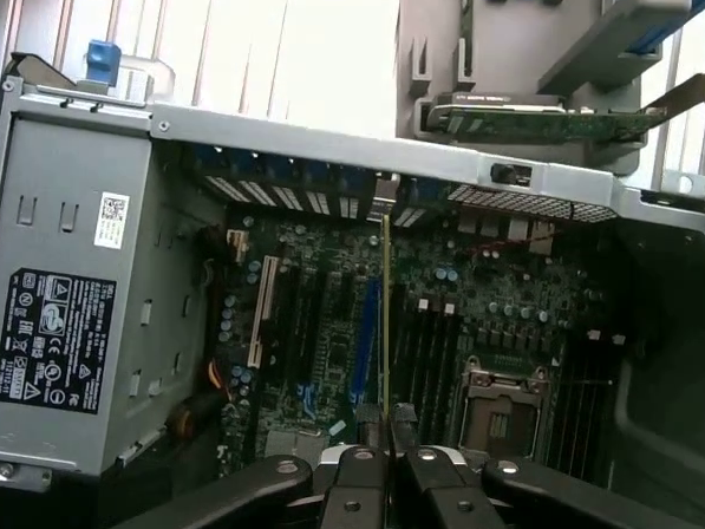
Tell me the distance between the camera and point column 599, row 5. Reply in plain English.

About 15.4 inches from the camera.

Looking at this photo, is point column 267, row 122 or point column 465, row 86 farther from where the picture was taken? Reply in plain English.

Looks like point column 465, row 86.

How far off is point column 448, row 274 from whoever took this picture? Reply in plain English.

Estimated at 14.3 inches.

Estimate the camera's range to point column 667, row 472. Reply in plain English.

The depth is 11.8 inches.

